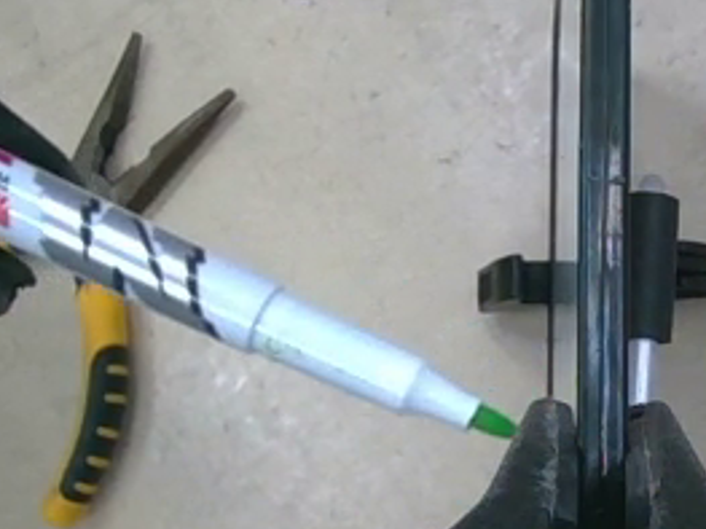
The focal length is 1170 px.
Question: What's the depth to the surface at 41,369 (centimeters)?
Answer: About 42.2 cm.

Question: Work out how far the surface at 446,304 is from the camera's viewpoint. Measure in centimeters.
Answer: About 36.5 cm.

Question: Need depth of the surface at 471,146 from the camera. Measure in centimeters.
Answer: About 37.1 cm.

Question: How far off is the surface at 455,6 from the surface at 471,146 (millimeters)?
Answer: About 47 mm.

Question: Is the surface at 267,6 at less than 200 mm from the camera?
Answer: No.

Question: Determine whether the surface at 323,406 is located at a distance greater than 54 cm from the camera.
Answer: No.

